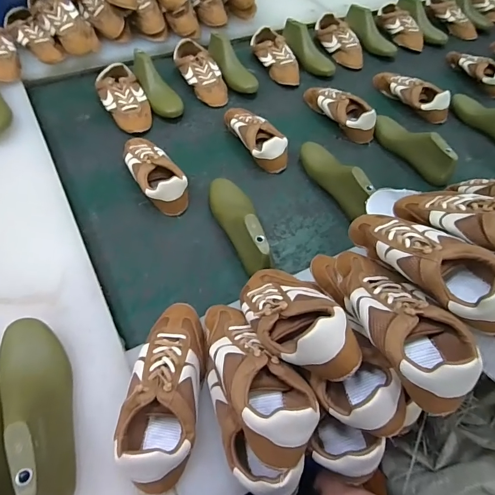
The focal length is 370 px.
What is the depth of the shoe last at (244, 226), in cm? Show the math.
Edges: (215, 178), (267, 268)
Physical span across the line of sight ≈ 20.2 cm
Span in pixels = √((267 − 215)² + (268 − 178)²) = 104 px
Depth = focal length × physical span ÷ span in pixels = 370 × 20.2 ÷ 104 = 71.9 cm
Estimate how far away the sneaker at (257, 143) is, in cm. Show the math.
Edges: (233, 108), (283, 170)
Physical span across the line of sight ≈ 19.5 cm
Span in pixels = √((283 − 233)² + (170 − 108)²) = 80 px
Depth = focal length × physical span ÷ span in pixels = 370 × 19.5 ÷ 80 = 90.2 cm
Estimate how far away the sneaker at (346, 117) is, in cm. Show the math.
Edges: (309, 88), (372, 139)
Physical span across the line of sight ≈ 21.6 cm
Span in pixels = √((372 − 309)² + (139 − 88)²) = 81 px
Depth = focal length × physical span ÷ span in pixels = 370 × 21.6 ÷ 81 = 98.7 cm
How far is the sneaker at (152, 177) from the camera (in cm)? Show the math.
Edges: (126, 141), (187, 208)
Physical span across the line of sight ≈ 19.6 cm
Span in pixels = √((187 − 126)² + (208 − 141)²) = 91 px
Depth = focal length × physical span ÷ span in pixels = 370 × 19.6 ÷ 91 = 79.7 cm
